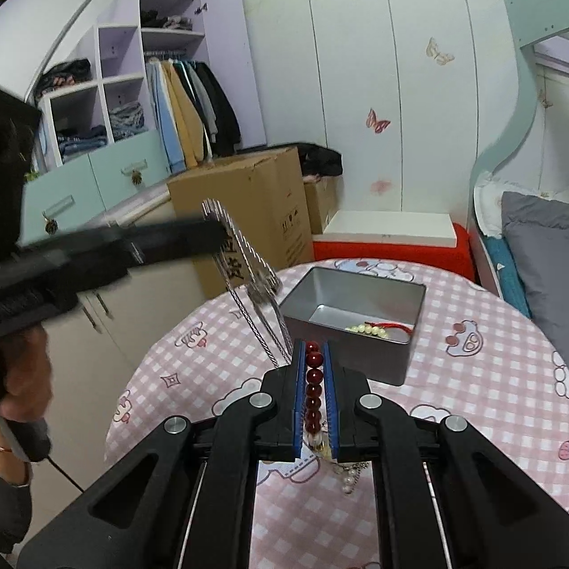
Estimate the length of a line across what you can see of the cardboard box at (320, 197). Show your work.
Real size ≈ 27.0 cm
Endpoints: (320, 177), (320, 233)
Size in pixels = 233 − 177 = 56 px
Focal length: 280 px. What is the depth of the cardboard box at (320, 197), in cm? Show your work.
Distance from the camera = focal length × real size ÷ size in pixels = 280 × 27.0 ÷ 56 = 135.0 cm
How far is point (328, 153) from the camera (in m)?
1.19
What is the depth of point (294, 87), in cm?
119.4
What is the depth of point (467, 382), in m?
0.25
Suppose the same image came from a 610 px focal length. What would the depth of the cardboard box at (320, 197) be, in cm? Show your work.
Distance from the camera = focal length × real size ÷ size in pixels = 610 × 27.0 ÷ 56 = 294.1 cm
